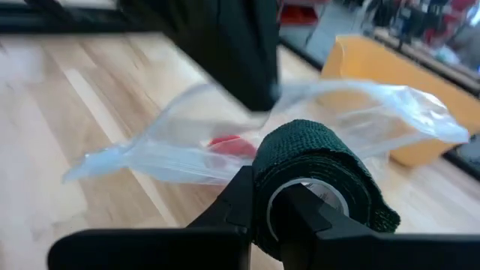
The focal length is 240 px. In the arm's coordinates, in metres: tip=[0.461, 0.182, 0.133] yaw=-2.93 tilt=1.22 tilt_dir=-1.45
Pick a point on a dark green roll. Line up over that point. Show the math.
Dark green roll: at (302, 152)
Spot straight below the gripper: (264, 178)
Error right in the image ≈ 0.004 m
Error up in the image ≈ -0.008 m (measured parallel to the ground, though from here the point appears above the landing spot)
Image right, in the arm's axes = (cos(yaw), sin(yaw)) = (cos(-2.93), sin(-2.93)) = (-0.978, -0.210)
Image up, in the arm's axes = (-sin(yaw), cos(yaw)) = (0.210, -0.978)
Move = error right · image right + error up · image up = 0.004 · (-0.978, -0.210) + (-0.008) · (0.210, -0.978) = (-0.006, 0.007) m
Target = tip + move = (0.461, 0.182) + (-0.006, 0.007) = (0.455, 0.189) m
Distance to move = √((-0.006)² + 0.007²) = 0.009 m
Lined up already (within 0.02 m)? 0.009 < 0.02, so yes
